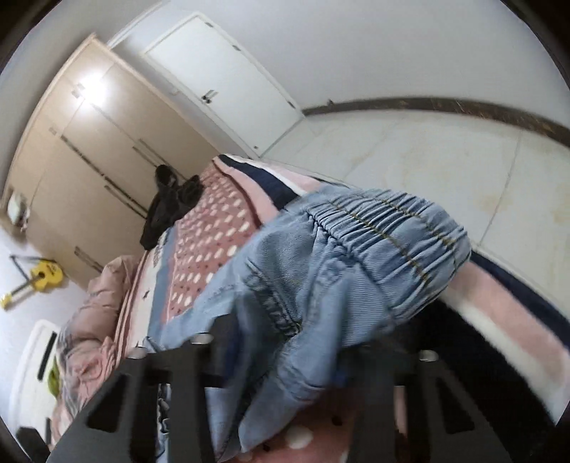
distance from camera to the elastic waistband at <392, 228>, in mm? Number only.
92
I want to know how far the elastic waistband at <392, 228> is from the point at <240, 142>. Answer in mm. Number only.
2512
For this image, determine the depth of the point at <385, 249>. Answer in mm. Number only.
87
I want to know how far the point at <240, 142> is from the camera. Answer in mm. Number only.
2279
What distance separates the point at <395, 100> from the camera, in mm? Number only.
1098
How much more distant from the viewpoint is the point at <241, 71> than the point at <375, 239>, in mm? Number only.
1802
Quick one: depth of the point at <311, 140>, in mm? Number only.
1754
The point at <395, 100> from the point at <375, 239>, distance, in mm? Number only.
1576
